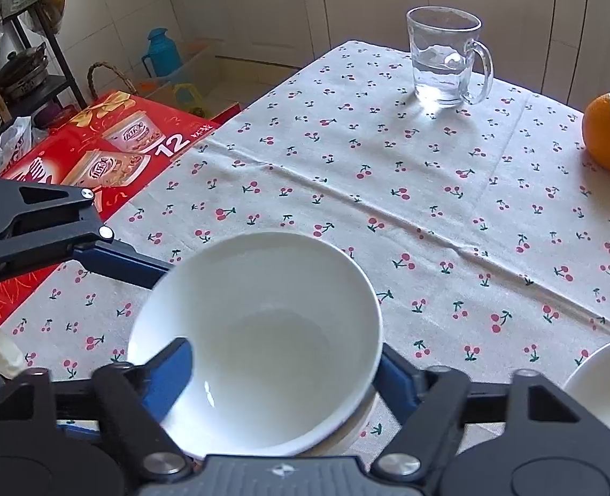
the top bowl seen at (259, 344) further than 0.4 meters from cam
True or false?
=> False.
The spot at (478, 164) is how far from the camera in m?
=> 0.336 meters.
If I'm looking through this camera, how far away is the red carton seen at (109, 157) in m?
=> 0.471 meters.
Farther one, the spot at (455, 132) or the spot at (70, 13)?
=> The spot at (70, 13).
Is the spot at (32, 253) less than 0.061 meters from the camera? True or false?
=> False.
What's the z-distance of the spot at (145, 173) from the camera in m?
=> 0.432 meters.
Estimate the distance from the camera to the spot at (179, 10). (in m)
=> 1.563 meters.
Checking: how far is the spot at (124, 39) from my camera right now in m?
=> 1.451 meters.
